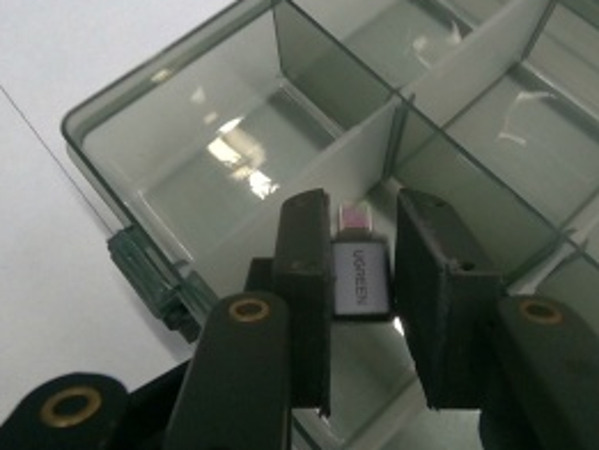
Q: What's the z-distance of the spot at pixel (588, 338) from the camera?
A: 6.3 cm
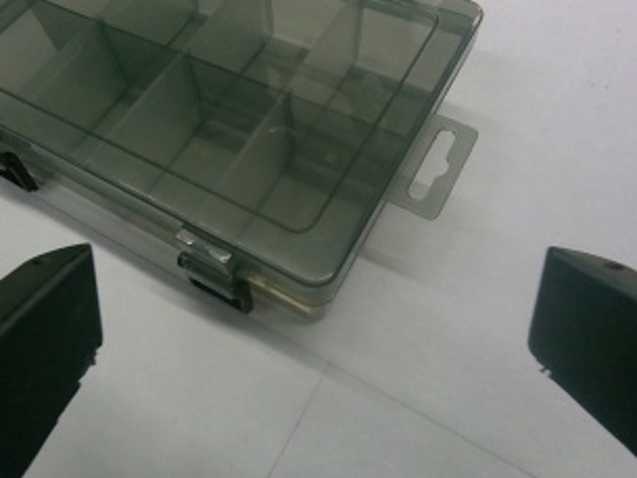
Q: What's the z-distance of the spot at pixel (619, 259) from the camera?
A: 18.7 cm
